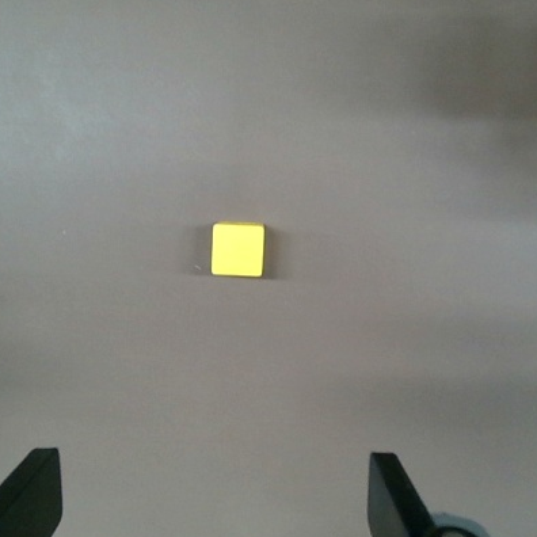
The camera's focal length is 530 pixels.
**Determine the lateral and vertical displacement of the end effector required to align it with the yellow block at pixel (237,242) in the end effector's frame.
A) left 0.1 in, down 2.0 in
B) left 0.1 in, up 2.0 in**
B

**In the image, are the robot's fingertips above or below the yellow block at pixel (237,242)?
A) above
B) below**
B

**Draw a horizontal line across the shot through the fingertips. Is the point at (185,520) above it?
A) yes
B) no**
B

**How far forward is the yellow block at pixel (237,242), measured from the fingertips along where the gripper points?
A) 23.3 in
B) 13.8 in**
B

